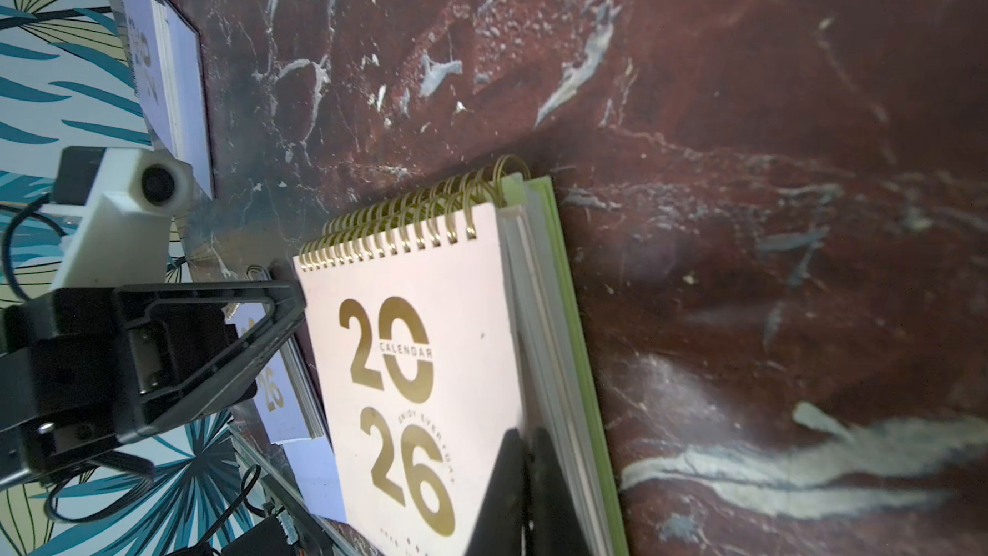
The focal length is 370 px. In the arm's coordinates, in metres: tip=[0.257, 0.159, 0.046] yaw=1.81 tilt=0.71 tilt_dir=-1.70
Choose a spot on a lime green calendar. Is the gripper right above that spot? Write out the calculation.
Lime green calendar: pixel (577, 367)
Spot straight below the gripper: (564, 411)
Gap right in the picture ~ -0.002 m
Gap up in the picture ~ 0.008 m
Picture right, in the arm's axes = (cos(yaw), sin(yaw)) = (cos(1.81), sin(1.81)) = (-0.237, 0.972)
Picture up, in the arm's axes = (-sin(yaw), cos(yaw)) = (-0.972, -0.237)
Move = gap right * picture right + gap up * picture up = -0.002 * (-0.237, 0.972) + 0.008 * (-0.972, -0.237) = (-0.007, -0.004) m
Target = tip + move = (0.257, 0.159) + (-0.007, -0.004) = (0.250, 0.155) m
Distance to move = sqrt((-0.007)**2 + (-0.004)**2) = 0.008 m
Lined up (within 0.02 m)? 0.008 < 0.02, so yes
